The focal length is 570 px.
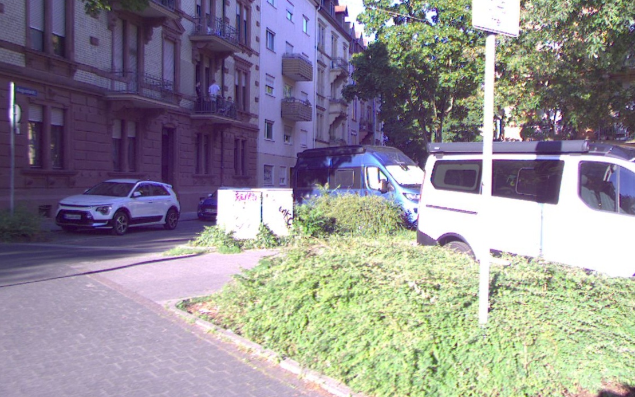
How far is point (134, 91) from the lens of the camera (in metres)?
21.2

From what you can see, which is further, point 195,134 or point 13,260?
point 195,134

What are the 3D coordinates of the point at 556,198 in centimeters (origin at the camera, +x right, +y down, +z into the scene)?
(306, 0, 715)

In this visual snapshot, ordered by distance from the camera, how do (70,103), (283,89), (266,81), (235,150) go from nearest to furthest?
1. (70,103)
2. (235,150)
3. (266,81)
4. (283,89)

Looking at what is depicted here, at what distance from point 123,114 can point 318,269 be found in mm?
19802

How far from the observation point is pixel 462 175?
8.13 meters

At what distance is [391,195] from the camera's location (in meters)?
14.4

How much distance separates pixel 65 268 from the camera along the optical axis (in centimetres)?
855

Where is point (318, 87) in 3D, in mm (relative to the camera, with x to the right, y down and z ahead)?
(145, -9051, 48338)

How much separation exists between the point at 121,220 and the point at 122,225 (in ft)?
0.75

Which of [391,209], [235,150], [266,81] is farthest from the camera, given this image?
[266,81]

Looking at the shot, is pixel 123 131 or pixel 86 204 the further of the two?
pixel 123 131

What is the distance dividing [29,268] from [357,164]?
1046 centimetres

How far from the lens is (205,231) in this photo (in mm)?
11508

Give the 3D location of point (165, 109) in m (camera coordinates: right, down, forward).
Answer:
(-6.31, -3.57, 23.89)

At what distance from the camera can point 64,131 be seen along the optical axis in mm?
19855

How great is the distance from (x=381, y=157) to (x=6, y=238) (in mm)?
9774

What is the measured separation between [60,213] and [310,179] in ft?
24.5

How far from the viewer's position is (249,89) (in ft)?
112

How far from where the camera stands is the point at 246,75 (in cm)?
3398

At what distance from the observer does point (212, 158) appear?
1187 inches

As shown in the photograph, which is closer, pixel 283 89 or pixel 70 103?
pixel 70 103

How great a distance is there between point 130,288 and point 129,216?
9676 millimetres
